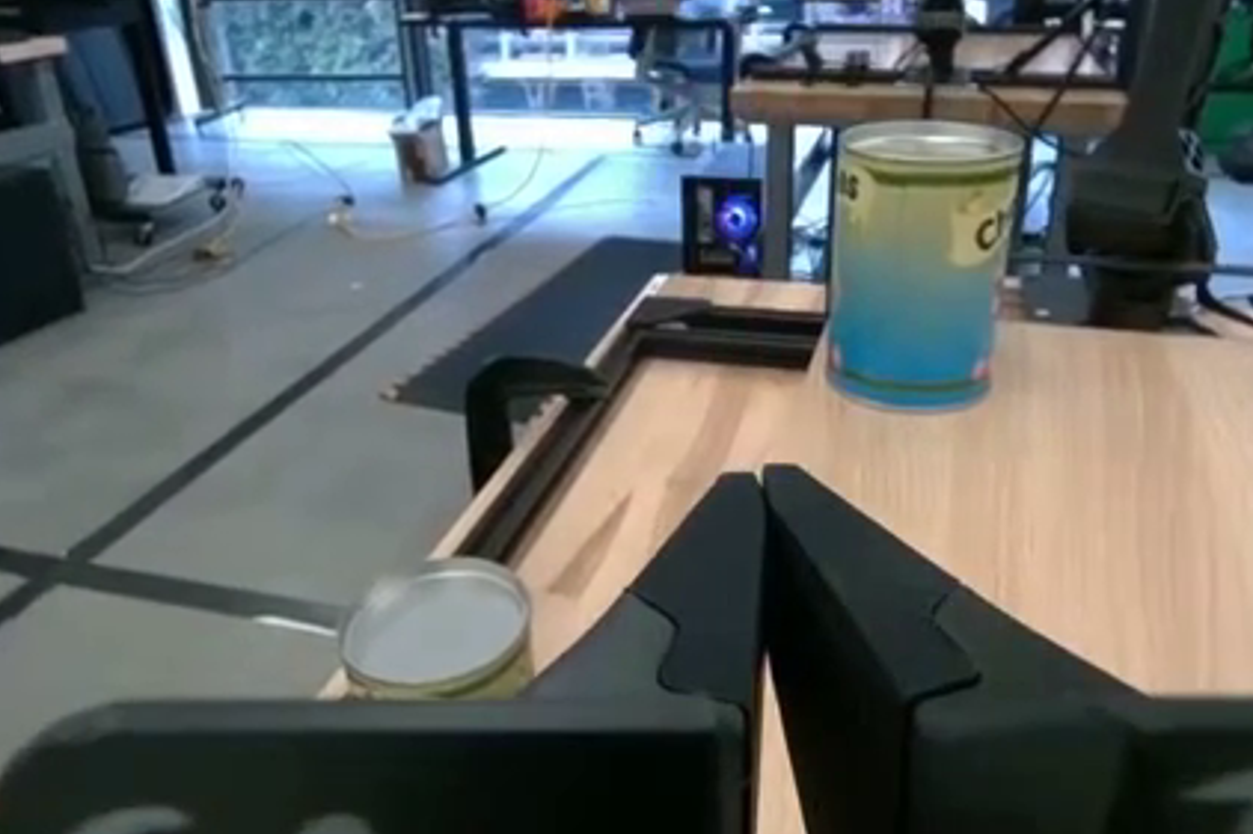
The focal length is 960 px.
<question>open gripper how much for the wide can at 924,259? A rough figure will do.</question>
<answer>0.06 m</answer>
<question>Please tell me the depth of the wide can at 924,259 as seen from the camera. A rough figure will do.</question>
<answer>0.34 m</answer>
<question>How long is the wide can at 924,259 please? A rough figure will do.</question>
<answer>0.11 m</answer>
